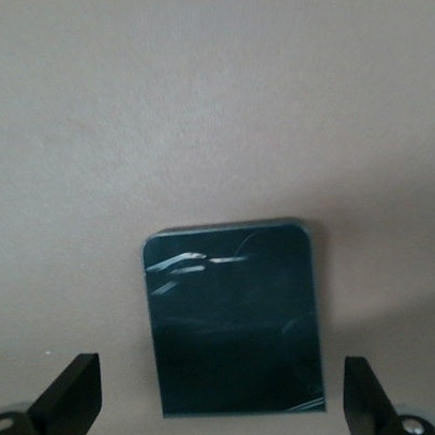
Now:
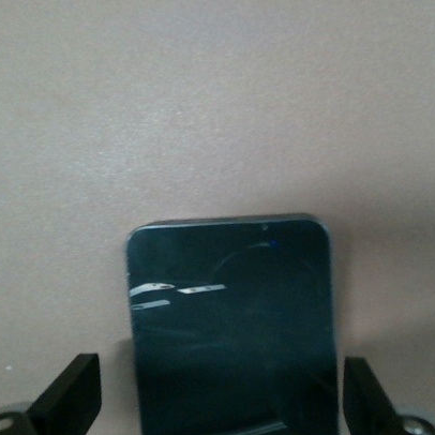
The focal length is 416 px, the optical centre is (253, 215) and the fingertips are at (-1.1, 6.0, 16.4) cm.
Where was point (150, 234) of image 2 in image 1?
[161, 240]
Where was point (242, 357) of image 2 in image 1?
[242, 340]
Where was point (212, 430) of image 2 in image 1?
[221, 400]
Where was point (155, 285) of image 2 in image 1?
[168, 281]
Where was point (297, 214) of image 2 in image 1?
[285, 218]
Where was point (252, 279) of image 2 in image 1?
[247, 275]
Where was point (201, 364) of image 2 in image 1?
[209, 346]
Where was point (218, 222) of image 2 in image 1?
[217, 228]
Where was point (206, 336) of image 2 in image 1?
[211, 323]
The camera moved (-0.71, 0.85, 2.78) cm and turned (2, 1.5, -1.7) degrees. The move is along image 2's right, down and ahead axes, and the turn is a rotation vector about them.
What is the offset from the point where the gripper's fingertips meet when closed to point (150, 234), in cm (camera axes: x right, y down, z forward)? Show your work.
Same point in image 1: (161, 240)
Lens distortion: small
Without the rotation = (161, 240) rotated by (-2, -1.5, 1.7) degrees = (148, 252)
Disparity in y = 252 - 234 = 18 px
Pixels from centre = 252 - 215 = 37 px
Depth = (focal length * move down - pixels from centre * move ahead) / disparity = (416 * 0.85 - 37 * 2.78) / 18 = (353.6 - 102.86) / 18 = 250.74 / 18 = 13.9 cm
Right of the camera = (x - centre x) * depth / focal length = (150 - 253) * 13.9 / 416 = -3.4 cm
Down from the camera = (y - centre y) * depth / focal length = (234 - 215) * 13.9 / 416 = 0.6 cm
Offset = (right, down, depth) - fingertips = (-3.4, 0.6, 13.9) - (-1.1, 6.0, 16.4) = (-2.3, -5.4, -2.5) cm
Between the fingers? no
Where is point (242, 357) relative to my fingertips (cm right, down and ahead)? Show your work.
Same point in image 1: (242, 340)
Lens distortion: small
Without the rotation = (242, 340) rotated by (-2, -1.5, 1.7) degrees = (227, 356)
Disparity in x = 227 - 242 = -15 px
Pixels from centre = 227 - 253 = -26 px
Depth = (focal length * move right - pixels from centre * move ahead) / disparity = (416 * (-0.71) - (-26) * 2.78) / (-15) = (-295.36 - (-72.28)) / (-15) = -223.08 / (-15) = 14.9 cm
Right of the camera = (x - centre x) * depth / focal length = (242 - 253) * 14.9 / 416 = -0.4 cm
Down from the camera = (y - centre y) * depth / focal length = (357 - 215) * 14.9 / 416 = 5.1 cm
Offset = (right, down, depth) - fingertips = (-0.4, 5.1, 14.9) - (-1.1, 6.0, 16.4) = (0.7, -0.9, -1.5) cm
Between the fingers? maybe
